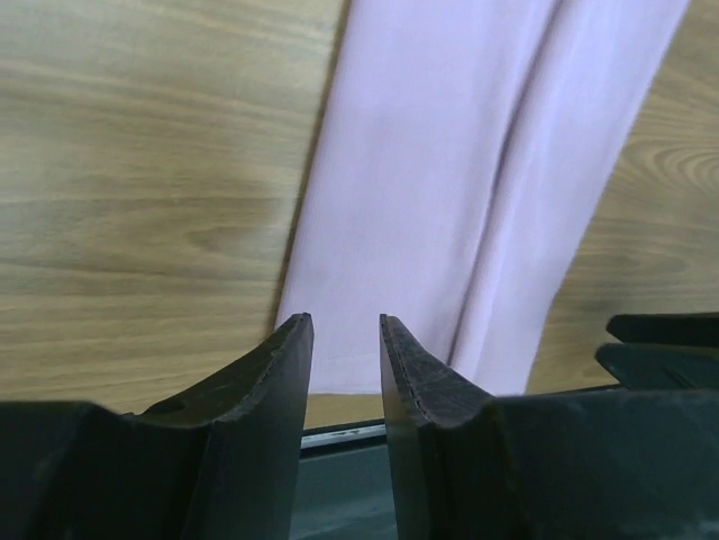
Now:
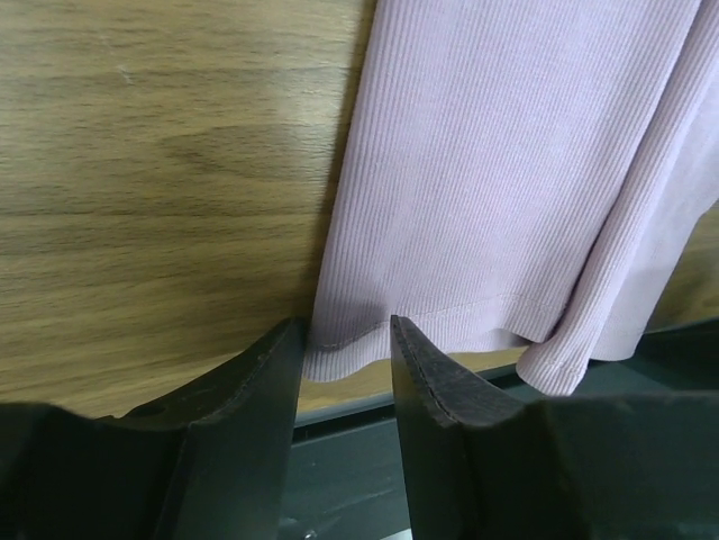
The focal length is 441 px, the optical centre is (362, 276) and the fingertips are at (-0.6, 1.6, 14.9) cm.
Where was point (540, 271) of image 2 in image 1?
[428, 333]
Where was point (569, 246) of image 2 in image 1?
[446, 312]
